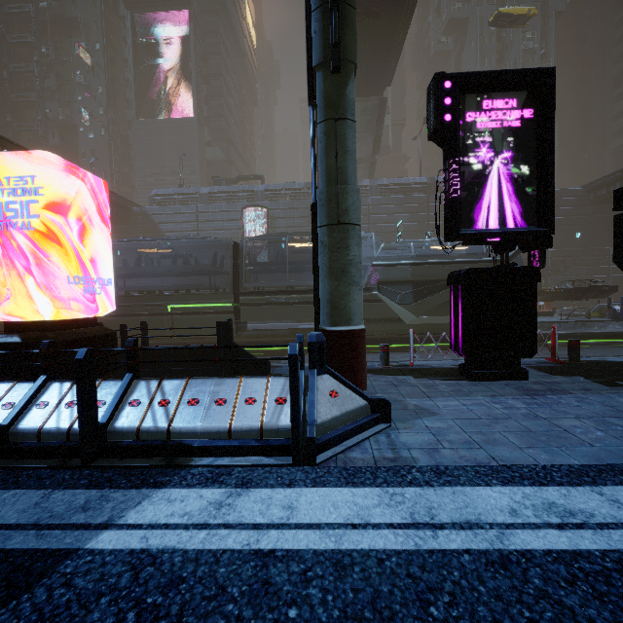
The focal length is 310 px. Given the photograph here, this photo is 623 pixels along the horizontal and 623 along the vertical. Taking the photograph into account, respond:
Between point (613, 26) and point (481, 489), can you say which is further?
point (613, 26)

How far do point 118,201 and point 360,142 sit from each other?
25651 millimetres

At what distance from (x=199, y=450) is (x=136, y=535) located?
1.11 meters

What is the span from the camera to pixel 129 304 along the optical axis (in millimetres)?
15664

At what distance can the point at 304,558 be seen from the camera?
213 centimetres

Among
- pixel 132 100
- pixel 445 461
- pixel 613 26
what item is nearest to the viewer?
pixel 445 461

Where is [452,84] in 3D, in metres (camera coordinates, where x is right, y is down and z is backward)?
(2.74, -4.43, -6.07)

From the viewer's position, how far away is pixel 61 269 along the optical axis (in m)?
16.6

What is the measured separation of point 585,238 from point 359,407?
39.6 metres

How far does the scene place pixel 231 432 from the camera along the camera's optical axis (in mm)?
3584

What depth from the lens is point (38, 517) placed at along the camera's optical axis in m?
2.63

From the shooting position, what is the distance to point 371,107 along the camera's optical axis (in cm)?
3059

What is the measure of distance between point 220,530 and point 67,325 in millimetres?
5269

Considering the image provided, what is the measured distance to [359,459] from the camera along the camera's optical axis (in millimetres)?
3389

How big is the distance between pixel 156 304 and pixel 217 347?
1317 cm

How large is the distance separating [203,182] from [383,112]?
27102mm

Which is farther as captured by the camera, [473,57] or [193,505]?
[473,57]

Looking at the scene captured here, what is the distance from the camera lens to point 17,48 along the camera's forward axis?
45.5m

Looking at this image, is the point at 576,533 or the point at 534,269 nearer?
the point at 576,533

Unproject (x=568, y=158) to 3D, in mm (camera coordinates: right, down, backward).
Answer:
(47243, -28132, -57156)

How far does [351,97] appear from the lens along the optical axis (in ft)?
17.4

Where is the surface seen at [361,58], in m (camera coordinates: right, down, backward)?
(3.90, -19.64, -24.22)

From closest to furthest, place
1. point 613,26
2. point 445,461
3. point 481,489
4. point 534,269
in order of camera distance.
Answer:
1. point 481,489
2. point 445,461
3. point 534,269
4. point 613,26
